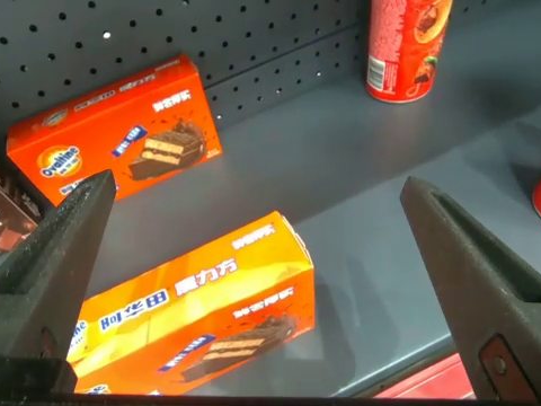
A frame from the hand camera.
1. Which side of the orange box @ column 134, row 130 do I nudge, left or right, so it ends up farther from the middle of the image?
Right.
2. If you slide a sheet of paper down over the printed photo from its top edge, which of the red chip can @ column 407, row 28 or the red edge strip @ column 440, row 382 gets hidden first?
The red chip can.
3. On which side should I place a label so it stays clear of the red edge strip @ column 440, row 382, right or left?
Left.
4. In a horizontally flipped print of this photo, which half, left or right, should you tell a friend to check for the orange box @ column 134, row 130?
Right.
